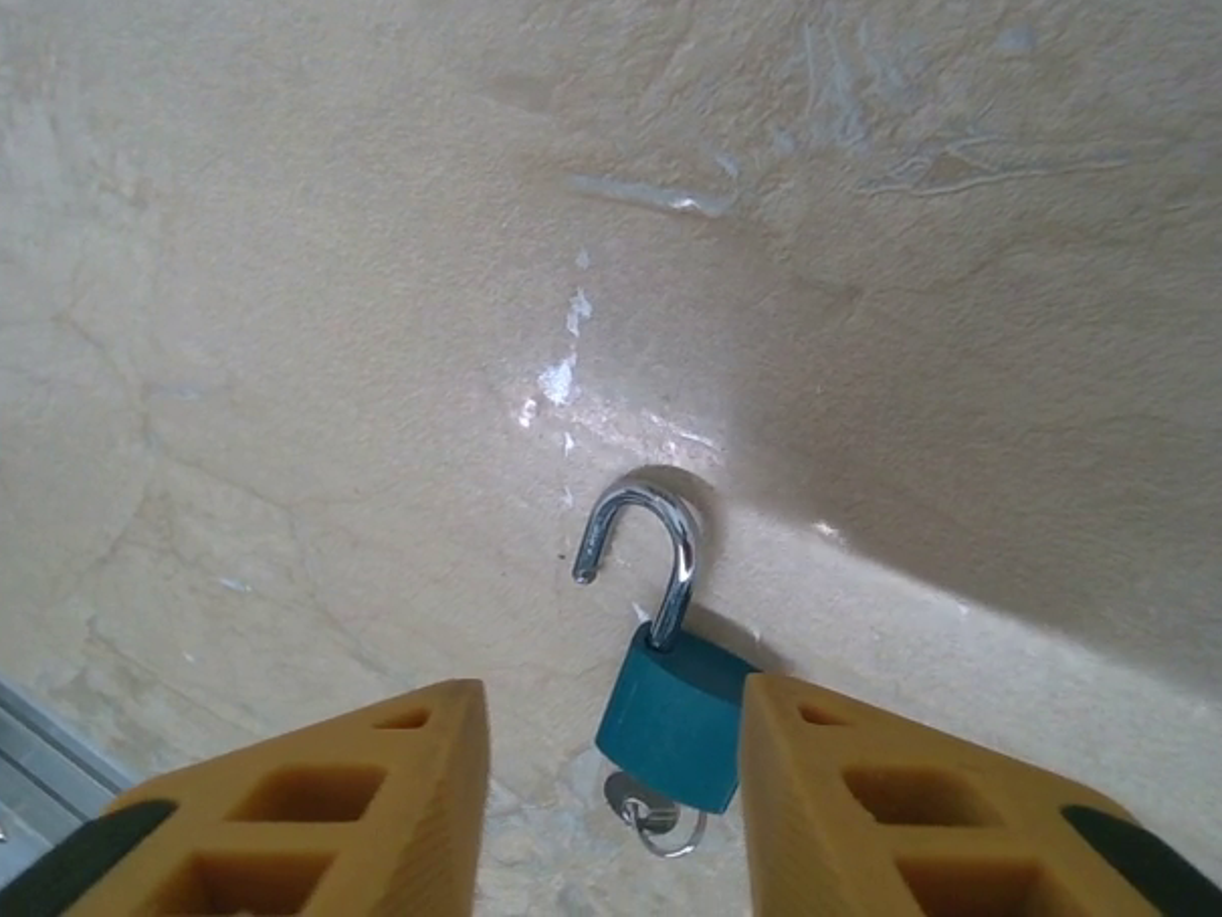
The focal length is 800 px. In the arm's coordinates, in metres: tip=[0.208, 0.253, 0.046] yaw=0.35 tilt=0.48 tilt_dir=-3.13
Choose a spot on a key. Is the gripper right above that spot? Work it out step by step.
Key: at (653, 819)
Where the gripper would land: (720, 580)
Gap right in the image ≈ -0.011 m
Gap up in the image ≈ -0.051 m
Image right, in the arm's axes = (cos(yaw), sin(yaw)) = (cos(0.35), sin(0.35)) = (0.939, 0.343)
Image up, in the arm's axes = (-sin(yaw), cos(yaw)) = (-0.343, 0.939)
Move = gap right × image right + gap up × image up = -0.011 × (0.939, 0.343) + (-0.051) × (-0.343, 0.939) = (0.007, -0.052) m
Goal = tip + move = (0.208, 0.253) + (0.007, -0.052) = (0.215, 0.201) m
Length of the move = √(0.007² + (-0.052)²) = 0.052 m
Lined up (within 0.02 m)? 0.052 ≥ 0.02, so no
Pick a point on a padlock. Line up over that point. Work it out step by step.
Padlock: at (675, 718)
Where the gripper would land: (720, 580)
Gap right in the image ≈ -0.003 m
Gap up in the image ≈ -0.020 m
Image right, in the arm's axes = (cos(yaw), sin(yaw)) = (cos(0.35), sin(0.35)) = (0.939, 0.343)
Image up, in the arm's axes = (-sin(yaw), cos(yaw)) = (-0.343, 0.939)
Move = gap right × image right + gap up × image up = -0.003 × (0.939, 0.343) + (-0.020) × (-0.343, 0.939) = (0.004, -0.020) m
Goal = tip + move = (0.208, 0.253) + (0.004, -0.020) = (0.212, 0.233) m
Length of the move = √(0.004² + (-0.020)²) = 0.02040 m
Lined up before moving (within 0.02 m)? 0.02040 ≥ 0.02, so no
